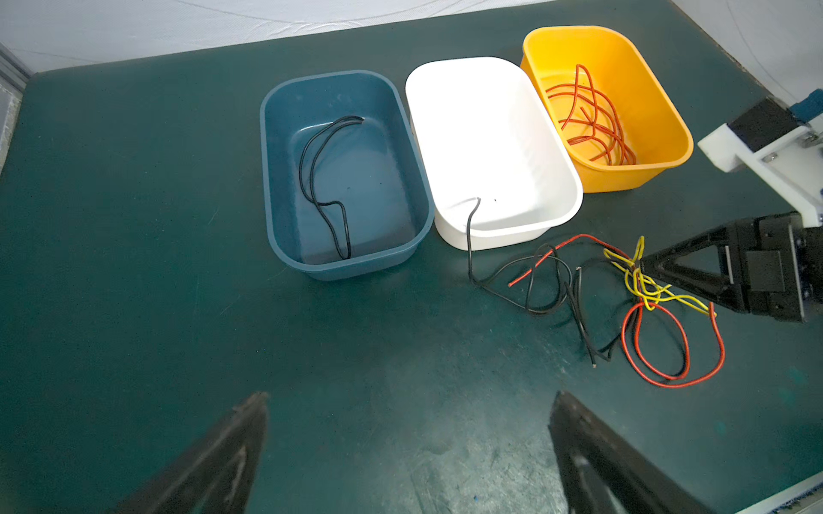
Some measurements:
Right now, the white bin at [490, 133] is 400 mm from the gripper tips.
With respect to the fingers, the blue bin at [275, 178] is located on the left.
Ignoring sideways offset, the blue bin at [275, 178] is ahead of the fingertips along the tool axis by 254 mm.
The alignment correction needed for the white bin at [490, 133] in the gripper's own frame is 127 mm to the right and 38 mm up.
